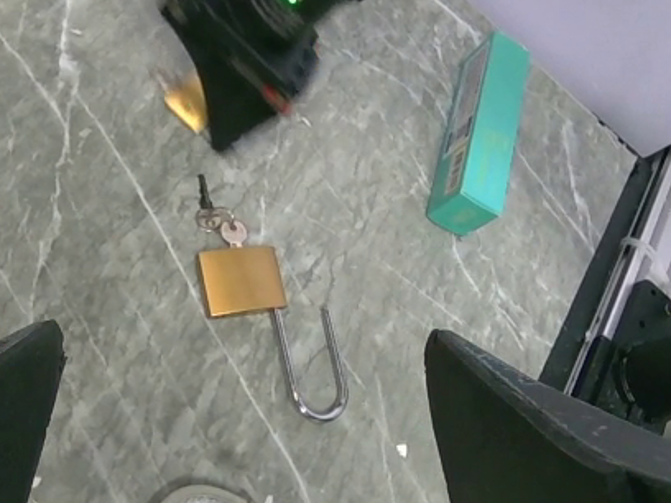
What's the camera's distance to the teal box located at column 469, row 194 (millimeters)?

That's 492 millimeters.

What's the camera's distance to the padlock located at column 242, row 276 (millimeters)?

That's 438 millimeters.

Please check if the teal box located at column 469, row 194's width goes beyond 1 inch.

yes

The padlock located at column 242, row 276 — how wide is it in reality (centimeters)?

Somewhere near 6 centimeters.

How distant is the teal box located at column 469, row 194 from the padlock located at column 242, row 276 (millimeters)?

Around 190 millimeters.

